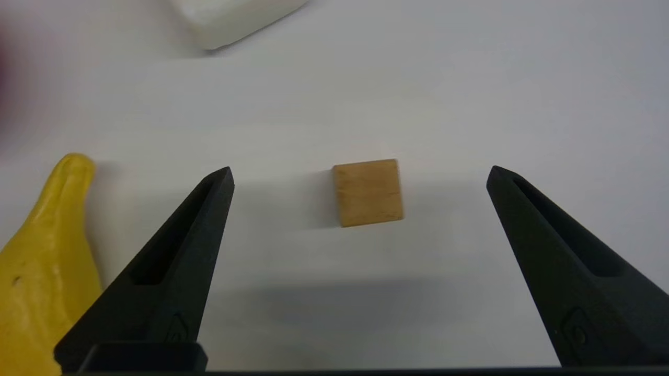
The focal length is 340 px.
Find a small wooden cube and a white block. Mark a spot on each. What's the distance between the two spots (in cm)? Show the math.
Small wooden cube: at (367, 192), depth: about 14.9 cm
White block: at (229, 18), depth: about 15.8 cm
Gap across the image: about 10.4 cm
Depth gap = 15.8 - 14.9 = 0.9 cm
Straight-line distance = sqrt(gap across the image^2 + depth gap^2) = sqrt(10.4^2 + 0.9^2) = 10.4 cm
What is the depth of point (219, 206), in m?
0.108
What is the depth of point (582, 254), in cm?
8.2
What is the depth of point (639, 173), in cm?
18.4
